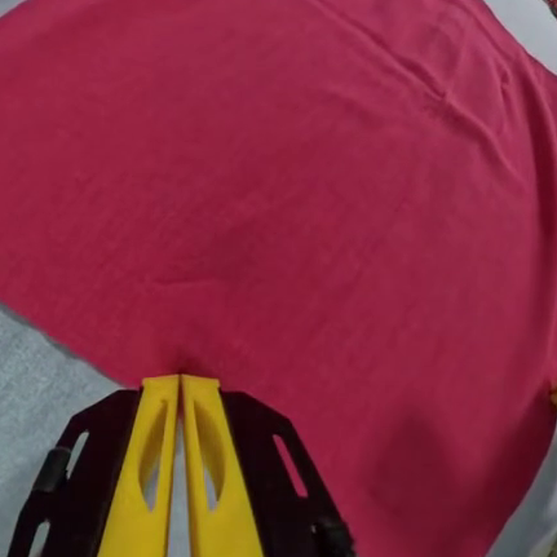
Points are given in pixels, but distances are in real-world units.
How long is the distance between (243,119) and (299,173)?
0.138ft

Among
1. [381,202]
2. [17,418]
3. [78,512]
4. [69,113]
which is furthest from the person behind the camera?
[381,202]

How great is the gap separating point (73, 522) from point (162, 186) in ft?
0.506

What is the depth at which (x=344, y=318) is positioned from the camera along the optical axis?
0.188 m

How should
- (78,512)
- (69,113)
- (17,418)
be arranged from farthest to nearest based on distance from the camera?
(69,113) > (17,418) > (78,512)

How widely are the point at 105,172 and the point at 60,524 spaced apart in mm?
160

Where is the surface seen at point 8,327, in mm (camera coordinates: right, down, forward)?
(-122, 16, 136)

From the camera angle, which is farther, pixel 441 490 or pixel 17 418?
pixel 441 490

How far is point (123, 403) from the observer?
93 mm

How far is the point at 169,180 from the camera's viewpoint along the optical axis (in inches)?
6.94

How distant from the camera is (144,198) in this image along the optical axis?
0.558 feet

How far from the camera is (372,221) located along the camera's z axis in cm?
20.7

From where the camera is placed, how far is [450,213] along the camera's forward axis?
230 mm

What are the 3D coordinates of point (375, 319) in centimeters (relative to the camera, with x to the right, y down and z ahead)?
(5.1, 2.0, 19.3)

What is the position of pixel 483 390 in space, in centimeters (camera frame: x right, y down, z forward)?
(13.3, 6.0, 21.2)

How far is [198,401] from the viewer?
104 mm

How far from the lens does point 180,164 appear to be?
0.180 metres

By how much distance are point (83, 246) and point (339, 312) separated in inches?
5.04

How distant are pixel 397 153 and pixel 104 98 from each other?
0.558 ft

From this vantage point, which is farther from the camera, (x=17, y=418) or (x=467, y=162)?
(x=467, y=162)

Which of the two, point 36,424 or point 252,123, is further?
point 252,123

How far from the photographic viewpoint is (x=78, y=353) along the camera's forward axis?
0.468ft

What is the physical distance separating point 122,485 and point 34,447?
101 millimetres
